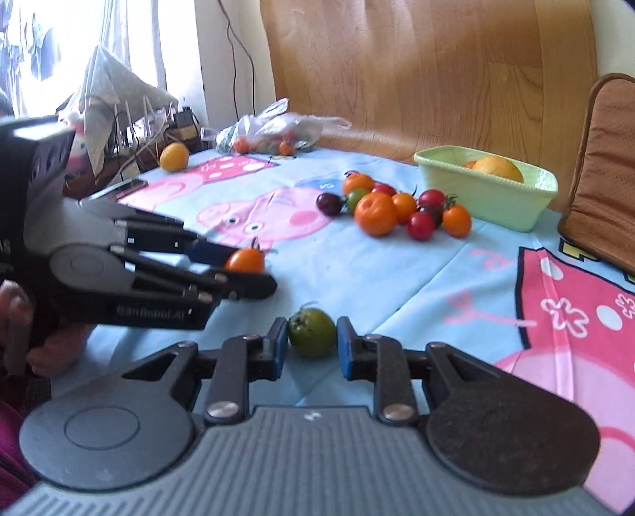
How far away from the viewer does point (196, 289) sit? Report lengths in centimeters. 14.7 centimetres
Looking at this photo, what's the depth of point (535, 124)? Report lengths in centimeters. 31.7 centimetres
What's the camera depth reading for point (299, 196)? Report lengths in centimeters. 36.3 centimetres
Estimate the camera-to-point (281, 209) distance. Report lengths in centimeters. 33.4 centimetres
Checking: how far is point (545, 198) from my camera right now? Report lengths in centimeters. 21.6 centimetres
